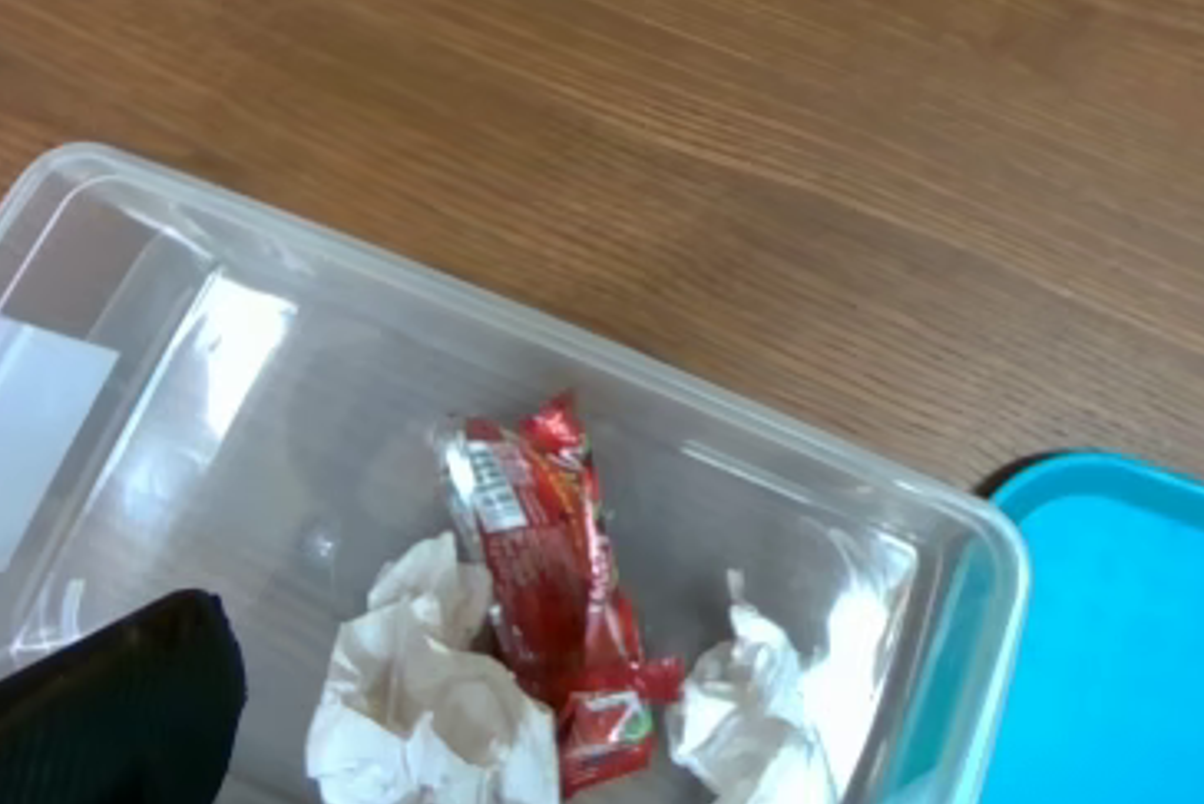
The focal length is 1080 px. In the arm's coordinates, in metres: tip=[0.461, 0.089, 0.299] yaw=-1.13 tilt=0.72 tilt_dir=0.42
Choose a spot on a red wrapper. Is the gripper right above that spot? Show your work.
Red wrapper: pixel (560, 600)
Where the gripper would land: (729, 582)
Error right in the picture ~ -0.056 m
Error up in the picture ~ -0.006 m
Picture right, in the arm's axes = (cos(yaw), sin(yaw)) = (cos(-1.13), sin(-1.13)) = (0.427, -0.904)
Picture up, in the arm's axes = (-sin(yaw), cos(yaw)) = (0.904, 0.427)
Move = error right * picture right + error up * picture up = -0.056 * (0.427, -0.904) + (-0.006) * (0.904, 0.427) = (-0.029, 0.048) m
Target = tip + move = (0.461, 0.089) + (-0.029, 0.048) = (0.432, 0.137) m
Length of the move = sqrt((-0.029)**2 + 0.048**2) = 0.056 m
Lined up (within 0.02 m)? 0.056 >= 0.02, so no
